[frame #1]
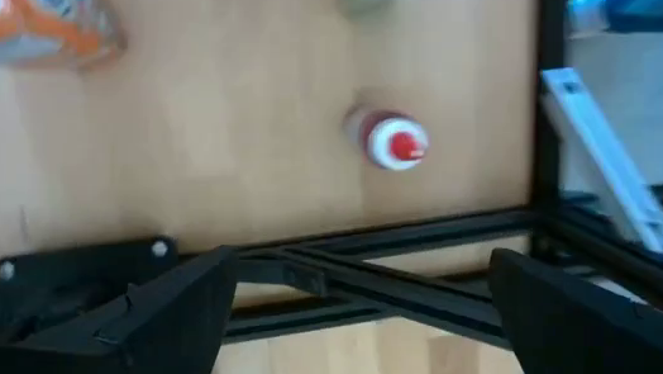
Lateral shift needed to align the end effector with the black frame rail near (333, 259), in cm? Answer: left: 0.4 centimetres
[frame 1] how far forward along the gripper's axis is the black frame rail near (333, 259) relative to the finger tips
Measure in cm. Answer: about 15.4 centimetres
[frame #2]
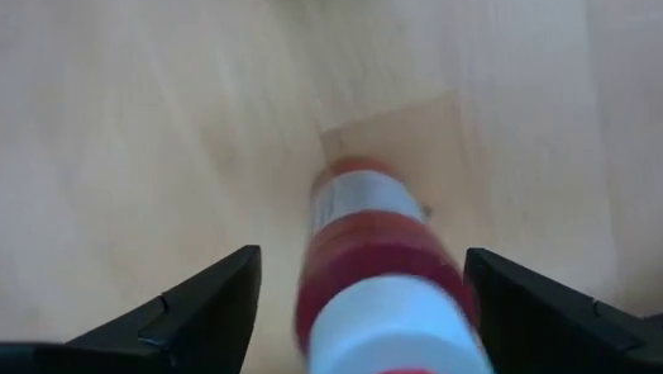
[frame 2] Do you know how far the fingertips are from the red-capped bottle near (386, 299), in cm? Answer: about 4.9 centimetres
